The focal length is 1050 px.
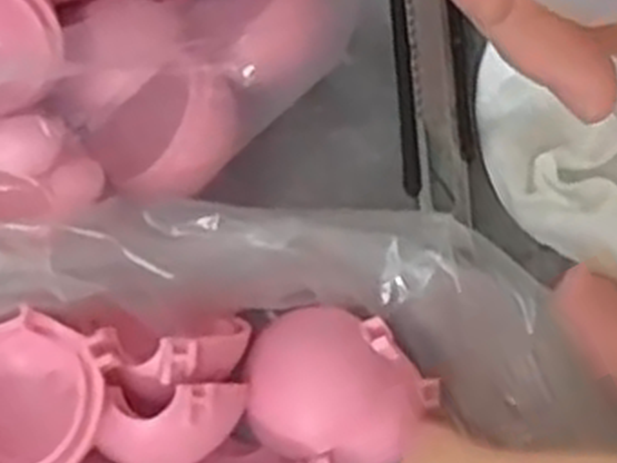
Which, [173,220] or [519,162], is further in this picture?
[519,162]

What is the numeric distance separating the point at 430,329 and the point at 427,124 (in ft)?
0.14

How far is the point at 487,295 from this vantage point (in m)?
0.20

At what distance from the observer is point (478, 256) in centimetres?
19.9

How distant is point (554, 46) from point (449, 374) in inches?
2.64

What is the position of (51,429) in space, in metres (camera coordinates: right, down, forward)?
(-0.042, 0.033, 0.181)

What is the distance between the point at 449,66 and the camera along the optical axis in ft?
0.71

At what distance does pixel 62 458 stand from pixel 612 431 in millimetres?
93

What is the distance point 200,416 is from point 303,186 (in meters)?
0.06

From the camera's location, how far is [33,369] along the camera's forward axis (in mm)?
183

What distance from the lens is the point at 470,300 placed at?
202mm

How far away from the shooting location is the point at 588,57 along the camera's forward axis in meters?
0.19

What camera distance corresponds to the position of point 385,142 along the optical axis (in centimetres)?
22.3

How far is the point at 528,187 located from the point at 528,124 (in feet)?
0.05

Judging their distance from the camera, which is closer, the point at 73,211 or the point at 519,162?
the point at 73,211

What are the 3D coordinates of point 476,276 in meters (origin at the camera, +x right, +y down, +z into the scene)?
(0.032, 0.009, 0.201)

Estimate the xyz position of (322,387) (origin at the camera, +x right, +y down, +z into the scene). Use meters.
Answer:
(0.003, 0.029, 0.196)

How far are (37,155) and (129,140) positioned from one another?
19 millimetres

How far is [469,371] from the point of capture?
0.670ft

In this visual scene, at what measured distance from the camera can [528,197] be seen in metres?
0.21
